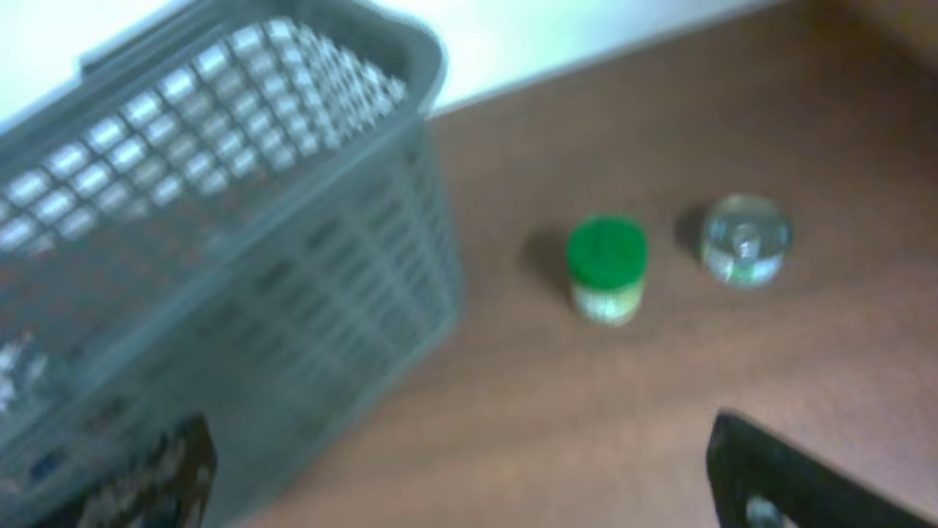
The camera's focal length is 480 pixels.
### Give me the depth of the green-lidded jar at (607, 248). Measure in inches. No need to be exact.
roughly 16 in

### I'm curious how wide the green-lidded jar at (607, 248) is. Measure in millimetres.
roughly 60 mm

